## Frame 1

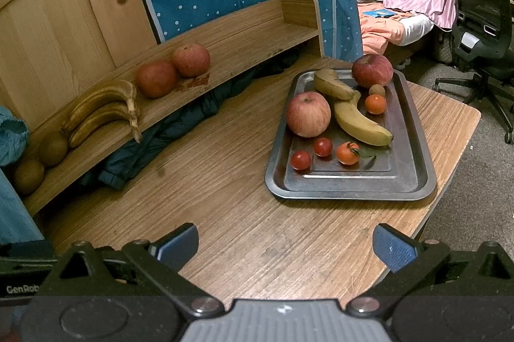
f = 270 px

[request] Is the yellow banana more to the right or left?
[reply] Right
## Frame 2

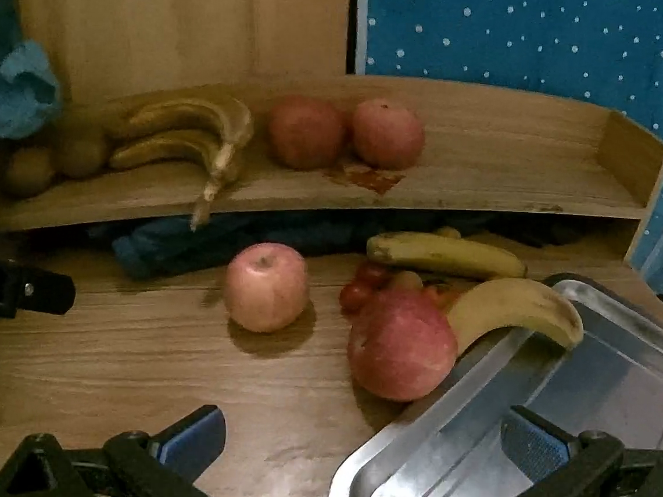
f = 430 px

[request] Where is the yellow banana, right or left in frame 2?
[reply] Left
